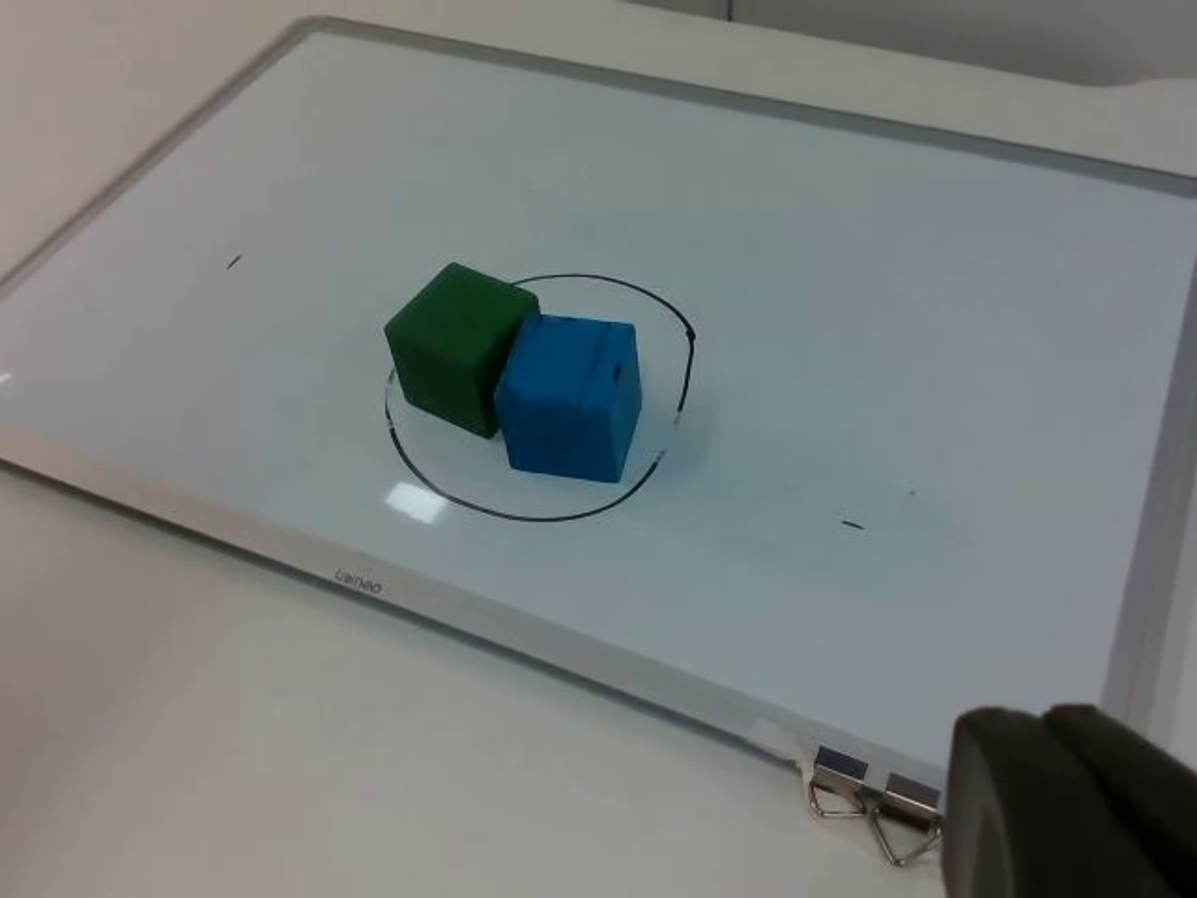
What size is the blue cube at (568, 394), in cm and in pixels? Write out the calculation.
True size ≈ 6.7 cm
Opposite edges: (559, 474), (578, 318)
Size in pixels = sqrt((578 - 559)^2 + (474 - 318)^2) = 157 px
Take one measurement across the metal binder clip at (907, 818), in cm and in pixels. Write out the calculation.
True size ≈ 2.7 cm
Opposite edges: (885, 855), (927, 787)
Size in pixels = sqrt((927 - 885)^2 + (855 - 787)^2) = 80 px
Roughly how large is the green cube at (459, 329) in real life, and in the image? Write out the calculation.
True size ≈ 6.6 cm
Opposite edges: (428, 411), (481, 273)
Size in pixels = sqrt((481 - 428)^2 + (411 - 273)^2) = 148 px
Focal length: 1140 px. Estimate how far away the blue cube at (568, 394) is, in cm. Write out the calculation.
Depth = focal length * true size / size in pixels = 1140 * 6.7 / 157 = 48.6 cm
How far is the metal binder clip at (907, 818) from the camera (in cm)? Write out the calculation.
Depth = focal length * true size / size in pixels = 1140 * 2.7 / 80 = 38.5 cm
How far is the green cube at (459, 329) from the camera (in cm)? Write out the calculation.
Depth = focal length * true size / size in pixels = 1140 * 6.6 / 148 = 50.8 cm
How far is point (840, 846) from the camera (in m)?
0.39
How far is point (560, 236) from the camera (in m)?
0.61
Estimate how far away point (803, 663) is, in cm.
42.8
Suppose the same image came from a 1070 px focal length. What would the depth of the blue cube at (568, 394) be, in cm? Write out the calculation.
Depth = focal length * true size / size in pixels = 1070 * 6.7 / 157 = 45.7 cm
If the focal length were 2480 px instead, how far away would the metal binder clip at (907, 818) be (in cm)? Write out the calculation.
Depth = focal length * true size / size in pixels = 2480 * 2.7 / 80 = 83.7 cm
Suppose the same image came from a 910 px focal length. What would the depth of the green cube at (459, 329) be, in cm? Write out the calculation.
Depth = focal length * true size / size in pixels = 910 * 6.6 / 148 = 40.6 cm
